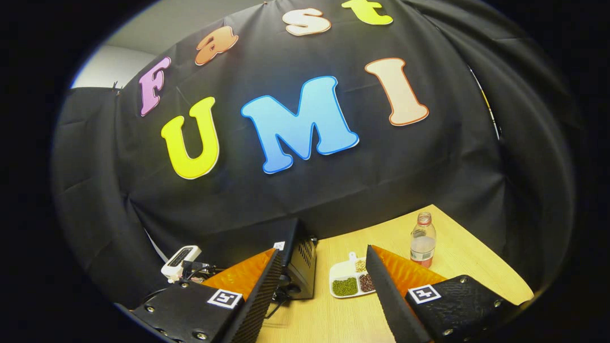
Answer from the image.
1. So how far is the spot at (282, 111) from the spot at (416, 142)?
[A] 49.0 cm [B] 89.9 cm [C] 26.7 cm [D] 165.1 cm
A
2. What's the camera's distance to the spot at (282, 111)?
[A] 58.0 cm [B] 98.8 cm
A
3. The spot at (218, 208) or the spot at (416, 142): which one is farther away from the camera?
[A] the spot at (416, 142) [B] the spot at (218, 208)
B
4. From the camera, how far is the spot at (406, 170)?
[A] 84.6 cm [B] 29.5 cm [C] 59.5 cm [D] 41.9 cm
C
